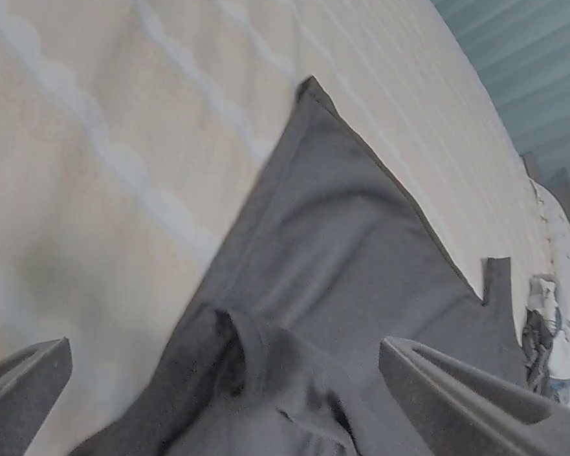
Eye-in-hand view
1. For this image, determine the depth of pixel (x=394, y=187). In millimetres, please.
Close to 302 millimetres.
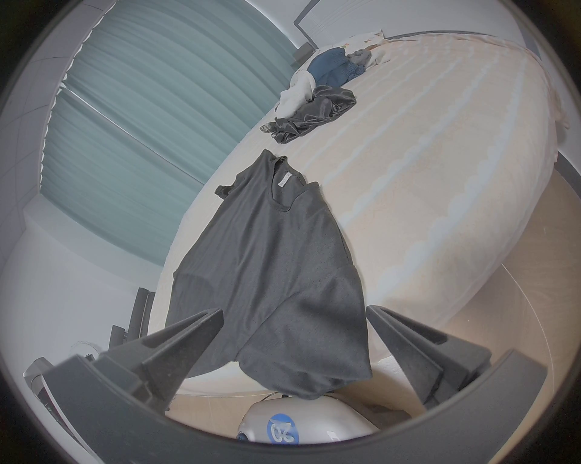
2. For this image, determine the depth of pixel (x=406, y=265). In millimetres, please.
Close to 105 millimetres.
